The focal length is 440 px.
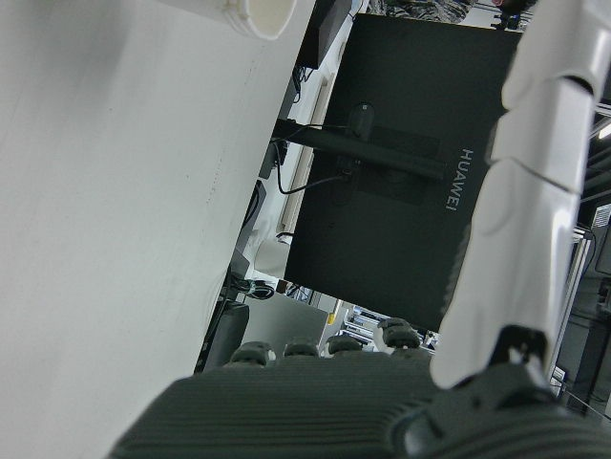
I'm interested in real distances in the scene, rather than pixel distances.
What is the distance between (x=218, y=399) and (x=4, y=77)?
0.232 metres

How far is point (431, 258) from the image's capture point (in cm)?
77.8

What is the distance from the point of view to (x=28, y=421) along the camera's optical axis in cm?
33.4

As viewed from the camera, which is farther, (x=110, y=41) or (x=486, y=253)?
(x=110, y=41)

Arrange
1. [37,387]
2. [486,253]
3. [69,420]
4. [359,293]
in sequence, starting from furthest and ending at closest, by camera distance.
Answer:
[359,293]
[69,420]
[37,387]
[486,253]

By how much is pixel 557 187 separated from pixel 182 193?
0.403 meters

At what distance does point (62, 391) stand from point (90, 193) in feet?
0.554

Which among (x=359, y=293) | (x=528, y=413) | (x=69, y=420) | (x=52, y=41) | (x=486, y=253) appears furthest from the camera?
(x=359, y=293)

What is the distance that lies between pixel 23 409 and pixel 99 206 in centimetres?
16.0

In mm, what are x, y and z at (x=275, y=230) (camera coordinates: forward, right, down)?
(1126, -80, -5)

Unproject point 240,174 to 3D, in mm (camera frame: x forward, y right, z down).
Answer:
(581, -87, -76)

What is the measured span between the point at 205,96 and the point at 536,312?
0.409 m

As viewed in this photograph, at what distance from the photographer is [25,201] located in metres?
0.272

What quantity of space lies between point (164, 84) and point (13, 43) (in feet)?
0.468

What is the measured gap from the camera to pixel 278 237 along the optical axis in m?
1.122

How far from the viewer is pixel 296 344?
164mm

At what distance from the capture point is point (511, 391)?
0.079m

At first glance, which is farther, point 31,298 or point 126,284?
point 126,284

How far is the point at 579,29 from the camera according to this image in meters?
0.112

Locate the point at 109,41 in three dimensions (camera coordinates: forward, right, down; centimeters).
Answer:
(29.8, -13.3, -12.9)

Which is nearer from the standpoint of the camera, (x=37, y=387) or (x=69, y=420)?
(x=37, y=387)

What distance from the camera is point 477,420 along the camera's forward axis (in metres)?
0.077

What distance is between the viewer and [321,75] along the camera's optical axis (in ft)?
3.619
